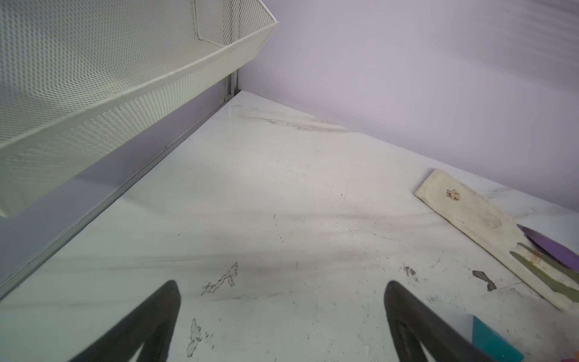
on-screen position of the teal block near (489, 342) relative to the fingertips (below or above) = below
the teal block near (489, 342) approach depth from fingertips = 2.4 in
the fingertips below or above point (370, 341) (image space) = above
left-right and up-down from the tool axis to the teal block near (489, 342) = 9.0 in to the right; 6.5 in down
